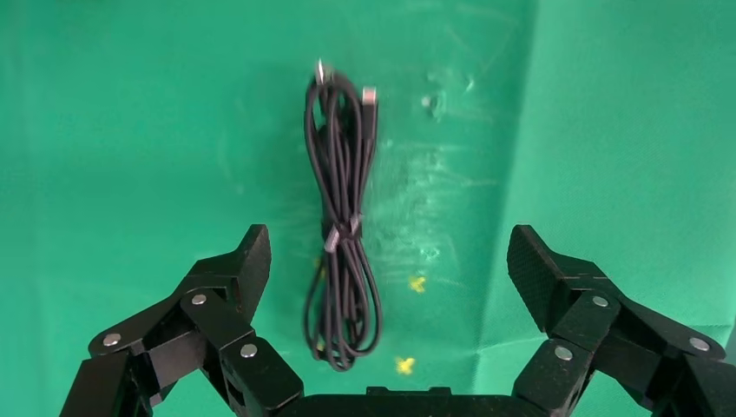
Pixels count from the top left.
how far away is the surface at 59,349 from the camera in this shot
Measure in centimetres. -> 27.9 cm
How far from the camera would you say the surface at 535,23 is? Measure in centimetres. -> 20.6 cm
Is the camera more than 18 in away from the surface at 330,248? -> No
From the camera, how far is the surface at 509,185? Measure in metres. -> 0.221 m
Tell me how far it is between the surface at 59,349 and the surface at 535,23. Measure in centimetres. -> 38.9 cm
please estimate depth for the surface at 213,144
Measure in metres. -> 0.237 m
